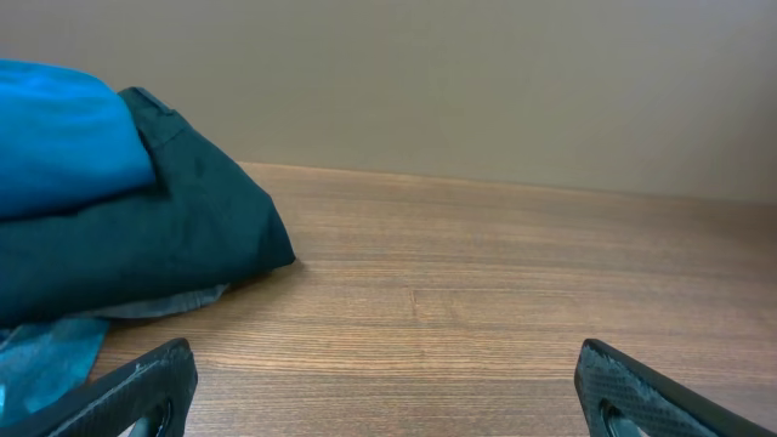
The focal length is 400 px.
For the next grasp on the black garment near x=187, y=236, shift left or shift right? Answer: left
How far must I push the gripper forward so the fingertips line up with the black garment in inches? A rough figure will do. Just the number. Answer: 7
